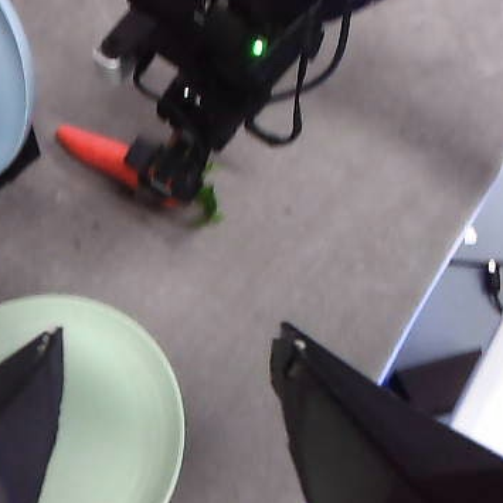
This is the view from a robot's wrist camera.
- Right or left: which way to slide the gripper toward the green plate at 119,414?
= left
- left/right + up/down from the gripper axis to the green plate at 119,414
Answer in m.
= left: 0.036, then down: 0.217
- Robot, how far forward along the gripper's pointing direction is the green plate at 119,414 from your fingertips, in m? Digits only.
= 0.261
